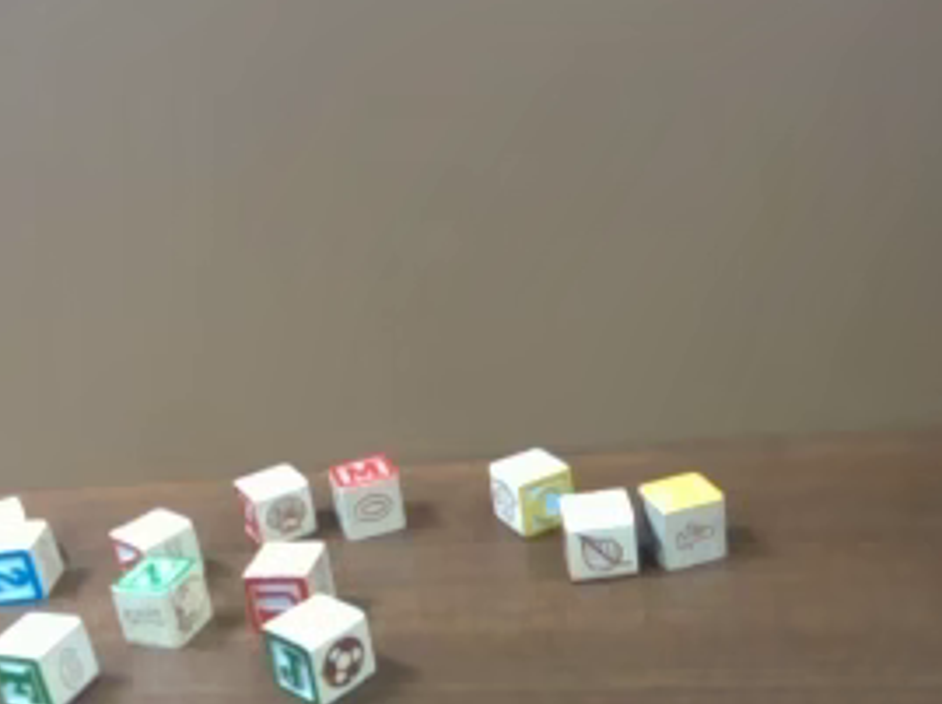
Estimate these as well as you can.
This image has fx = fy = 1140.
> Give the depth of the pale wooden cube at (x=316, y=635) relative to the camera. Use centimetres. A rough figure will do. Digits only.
44
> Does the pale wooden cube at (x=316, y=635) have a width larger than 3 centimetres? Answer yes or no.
Yes
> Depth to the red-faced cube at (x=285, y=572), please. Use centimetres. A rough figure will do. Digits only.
49
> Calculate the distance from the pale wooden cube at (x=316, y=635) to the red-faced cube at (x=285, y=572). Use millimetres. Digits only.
55
